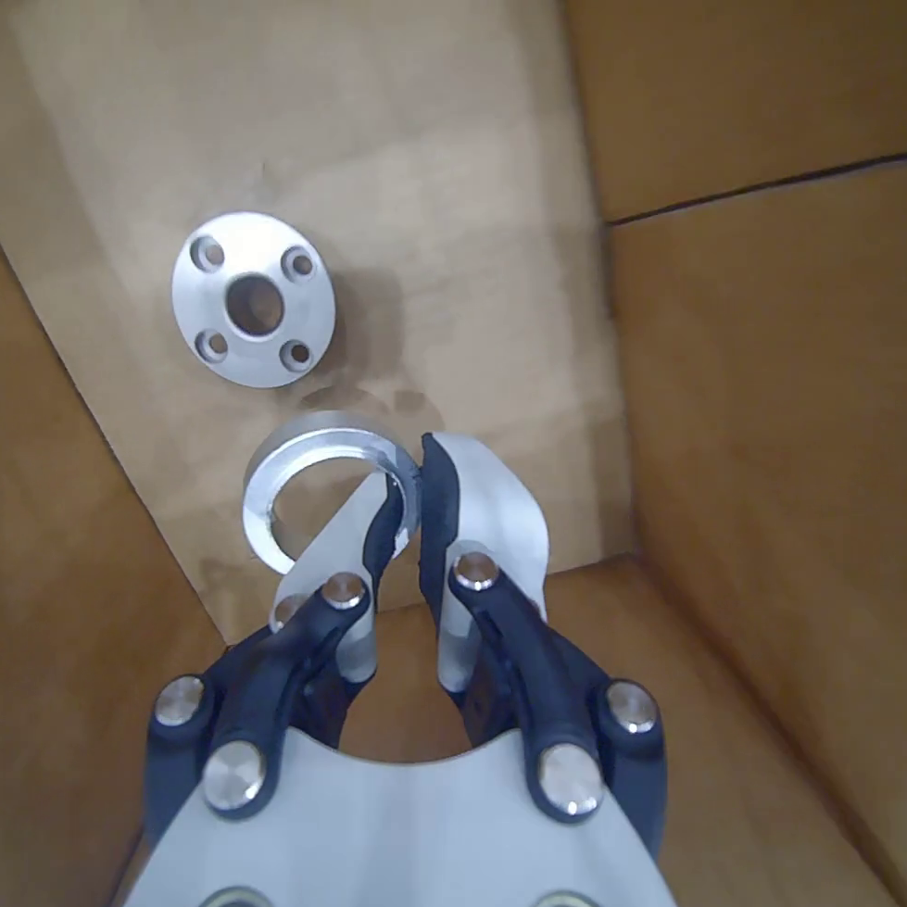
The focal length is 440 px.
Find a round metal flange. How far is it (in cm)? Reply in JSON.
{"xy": [252, 286], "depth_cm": 15.6}
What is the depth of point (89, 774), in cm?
14.2
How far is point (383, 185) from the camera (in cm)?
14.9
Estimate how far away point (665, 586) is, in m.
0.19
